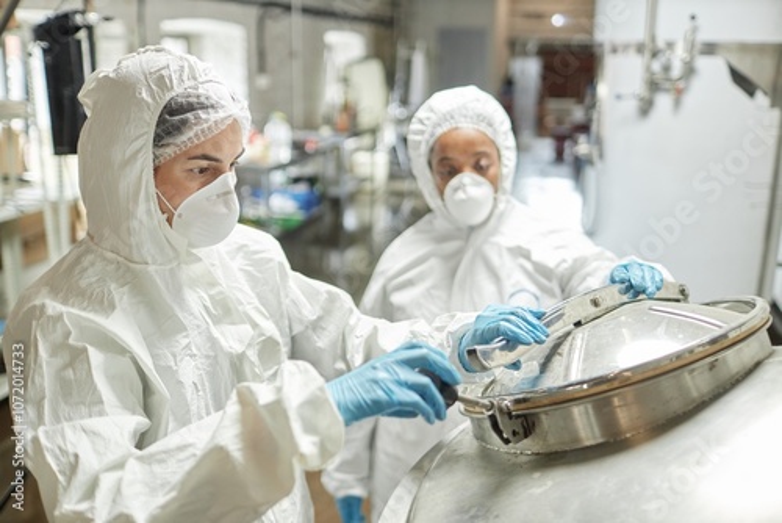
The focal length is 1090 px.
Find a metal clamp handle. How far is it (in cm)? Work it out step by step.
Position in the image: (565, 320)
Opposite edges: (468, 360), (682, 284)
Size in the image = √((682 - 468)² + (360 - 284)²) = 227 px
True size ≈ 36.2 cm
Depth = focal length · true size / size in the image = 1090 · 36.2 / 227 = 173.8 cm
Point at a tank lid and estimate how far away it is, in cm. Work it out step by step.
Position in the image: (620, 365)
Opposite edges: (466, 412), (767, 318)
Size in the image = √((767 - 466)² + (412 - 318)²) = 315 px
True size ≈ 44.3 cm
Depth = focal length · true size / size in the image = 1090 · 44.3 / 315 = 153.3 cm
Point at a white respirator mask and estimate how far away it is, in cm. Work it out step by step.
Position in the image: (207, 213)
Opposite edges: (183, 237), (235, 185)
Size in the image = √((235 - 183)² + (237 - 185)²) = 74 px
True size ≈ 11.7 cm
Depth = focal length · true size / size in the image = 1090 · 11.7 / 74 = 172.3 cm
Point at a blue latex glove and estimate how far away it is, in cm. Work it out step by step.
Position in the image: (394, 385)
Opposite edges: (332, 398), (457, 371)
Size in the image = √((457 - 332)² + (398 - 371)²) = 128 px
True size ≈ 17.9 cm
Depth = focal length · true size / size in the image = 1090 · 17.9 / 128 = 152.4 cm
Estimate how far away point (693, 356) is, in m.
1.470
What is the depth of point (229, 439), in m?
1.427
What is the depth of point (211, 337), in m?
1.774
